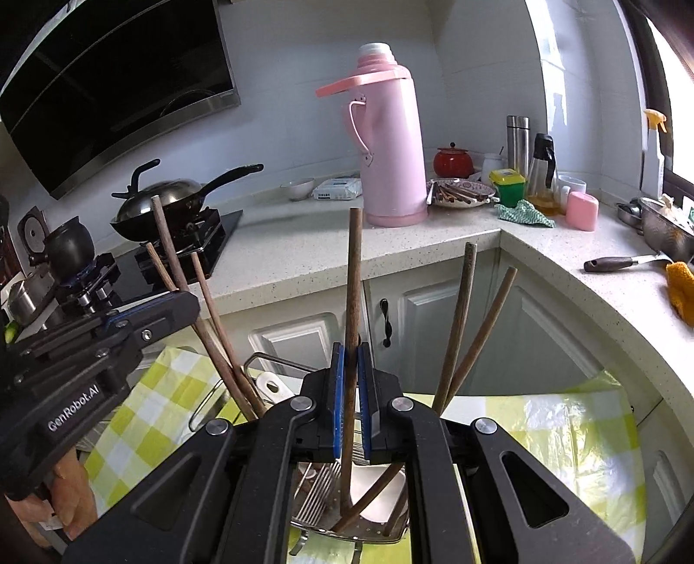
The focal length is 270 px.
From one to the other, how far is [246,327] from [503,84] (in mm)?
887

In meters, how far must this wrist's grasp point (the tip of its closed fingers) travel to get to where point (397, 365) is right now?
0.517

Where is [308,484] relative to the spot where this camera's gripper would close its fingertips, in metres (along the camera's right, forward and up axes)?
(-0.038, 0.061, -0.141)

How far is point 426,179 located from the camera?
795 millimetres

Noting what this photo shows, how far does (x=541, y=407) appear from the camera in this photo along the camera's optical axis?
244 millimetres

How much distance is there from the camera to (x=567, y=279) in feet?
0.990

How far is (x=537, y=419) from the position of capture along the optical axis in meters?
0.233

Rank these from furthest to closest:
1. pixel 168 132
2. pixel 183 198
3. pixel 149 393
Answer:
pixel 168 132, pixel 183 198, pixel 149 393

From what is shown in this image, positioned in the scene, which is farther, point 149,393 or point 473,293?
point 473,293

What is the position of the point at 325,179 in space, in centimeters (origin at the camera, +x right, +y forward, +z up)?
(-8.1, 85.7, 36.2)

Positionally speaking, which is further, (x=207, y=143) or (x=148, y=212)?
(x=207, y=143)

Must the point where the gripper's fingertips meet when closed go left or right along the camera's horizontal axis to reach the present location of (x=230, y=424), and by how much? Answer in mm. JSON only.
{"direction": "left", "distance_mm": 37}

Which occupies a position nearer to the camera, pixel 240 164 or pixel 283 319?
pixel 283 319

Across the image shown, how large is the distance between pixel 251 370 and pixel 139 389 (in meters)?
0.241

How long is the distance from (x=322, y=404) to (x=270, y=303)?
1.264 ft

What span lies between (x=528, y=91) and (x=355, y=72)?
1.494ft

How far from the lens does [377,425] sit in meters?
0.074

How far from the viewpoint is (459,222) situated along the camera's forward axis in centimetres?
48.3

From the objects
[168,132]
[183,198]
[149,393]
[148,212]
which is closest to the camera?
[149,393]

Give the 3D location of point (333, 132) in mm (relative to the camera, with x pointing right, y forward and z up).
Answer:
(-54, 816, 534)

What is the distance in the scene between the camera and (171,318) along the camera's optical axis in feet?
0.371

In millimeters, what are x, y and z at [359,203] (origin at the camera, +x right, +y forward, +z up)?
(27, 672, 215)

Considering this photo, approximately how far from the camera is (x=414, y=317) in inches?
21.38

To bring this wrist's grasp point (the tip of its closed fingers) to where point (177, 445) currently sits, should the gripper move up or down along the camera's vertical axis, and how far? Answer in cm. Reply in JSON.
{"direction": "down", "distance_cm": 18.4}

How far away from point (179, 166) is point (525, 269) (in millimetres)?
1070

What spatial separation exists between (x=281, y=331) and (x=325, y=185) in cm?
46.4

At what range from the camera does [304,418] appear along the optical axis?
0.074 meters
